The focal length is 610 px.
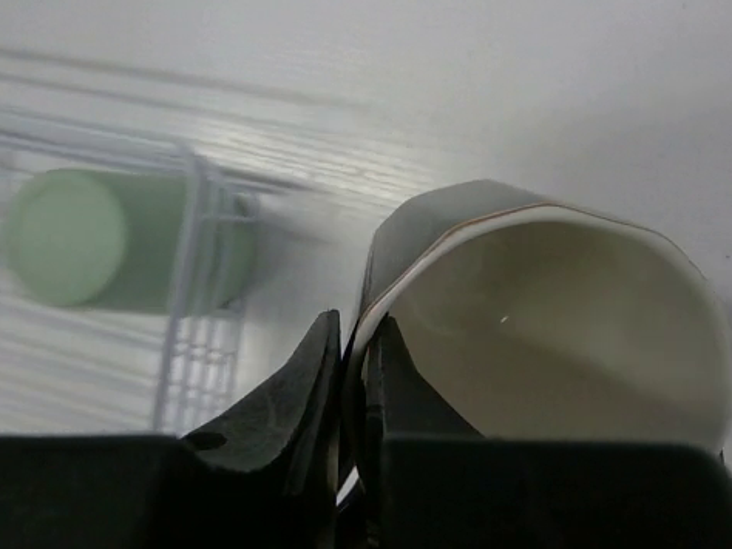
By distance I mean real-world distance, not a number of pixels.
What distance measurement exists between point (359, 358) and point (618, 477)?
9.0 cm

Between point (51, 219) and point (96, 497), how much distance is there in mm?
259

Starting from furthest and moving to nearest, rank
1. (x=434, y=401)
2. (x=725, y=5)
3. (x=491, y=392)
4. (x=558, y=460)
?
1. (x=725, y=5)
2. (x=491, y=392)
3. (x=434, y=401)
4. (x=558, y=460)

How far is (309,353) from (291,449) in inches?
1.71

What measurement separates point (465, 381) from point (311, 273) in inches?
8.29

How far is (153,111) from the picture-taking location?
15.68 inches

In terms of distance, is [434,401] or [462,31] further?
[462,31]

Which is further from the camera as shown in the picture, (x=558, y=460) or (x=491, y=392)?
(x=491, y=392)

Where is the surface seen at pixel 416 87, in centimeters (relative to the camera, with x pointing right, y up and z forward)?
(3.0, 11.3, 36.1)

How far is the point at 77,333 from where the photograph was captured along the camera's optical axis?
1.380 feet

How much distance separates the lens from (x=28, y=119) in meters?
0.418

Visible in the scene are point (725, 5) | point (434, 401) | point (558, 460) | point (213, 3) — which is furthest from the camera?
point (213, 3)

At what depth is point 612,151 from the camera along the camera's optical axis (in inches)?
13.36

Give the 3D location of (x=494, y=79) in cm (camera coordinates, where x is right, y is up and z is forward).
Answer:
(7.6, 11.5, 35.1)

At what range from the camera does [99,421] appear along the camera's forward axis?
422 mm

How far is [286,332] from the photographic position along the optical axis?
38.9cm

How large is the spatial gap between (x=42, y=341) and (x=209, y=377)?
5.01 inches

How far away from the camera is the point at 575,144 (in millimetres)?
343

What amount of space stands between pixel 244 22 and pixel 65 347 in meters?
0.252

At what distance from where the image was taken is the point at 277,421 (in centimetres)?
8.3

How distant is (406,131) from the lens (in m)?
0.364

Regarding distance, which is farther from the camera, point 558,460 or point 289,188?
point 289,188

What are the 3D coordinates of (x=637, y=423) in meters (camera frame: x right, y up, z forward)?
(0.073, -0.040, 0.162)
